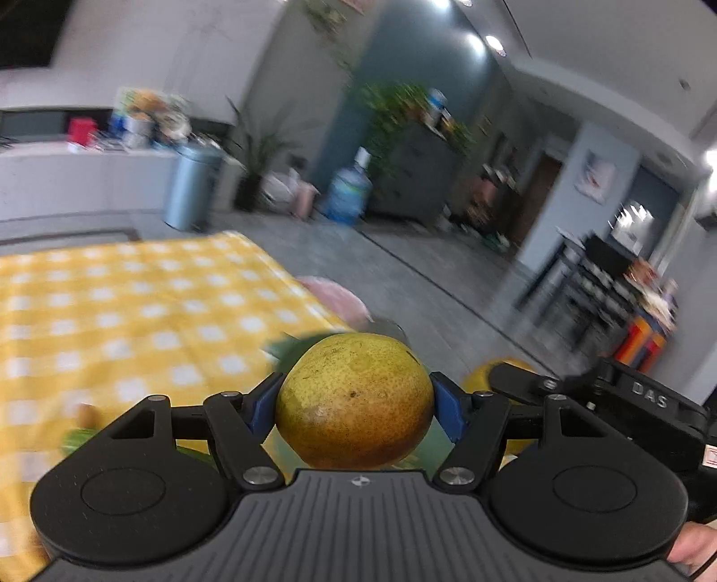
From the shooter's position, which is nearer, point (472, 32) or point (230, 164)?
point (230, 164)

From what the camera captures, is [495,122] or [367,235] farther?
[495,122]

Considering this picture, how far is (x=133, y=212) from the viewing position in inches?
52.02

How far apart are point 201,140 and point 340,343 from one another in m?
1.902

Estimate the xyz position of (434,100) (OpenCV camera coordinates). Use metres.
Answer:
(0.670, -1.796, 2.586)

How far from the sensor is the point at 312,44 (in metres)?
1.669

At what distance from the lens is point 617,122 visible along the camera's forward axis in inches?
100.61

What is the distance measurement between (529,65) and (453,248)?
2473 millimetres

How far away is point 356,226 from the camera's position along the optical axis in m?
2.496

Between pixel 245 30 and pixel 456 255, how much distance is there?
2589 millimetres

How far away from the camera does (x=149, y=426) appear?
0.254 ft

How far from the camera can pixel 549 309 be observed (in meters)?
2.466

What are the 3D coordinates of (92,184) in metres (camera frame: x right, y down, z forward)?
(-1.209, -0.515, 1.077)

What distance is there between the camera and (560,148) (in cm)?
428.3

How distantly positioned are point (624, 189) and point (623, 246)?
2.386ft

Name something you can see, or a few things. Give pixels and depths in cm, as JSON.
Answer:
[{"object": "green bowl", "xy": [291, 347], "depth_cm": 28.5}, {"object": "checked bench", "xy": [135, 314], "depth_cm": 33.3}]

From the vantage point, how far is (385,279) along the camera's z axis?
1847 millimetres

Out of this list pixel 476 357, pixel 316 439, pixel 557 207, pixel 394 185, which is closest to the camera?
pixel 316 439
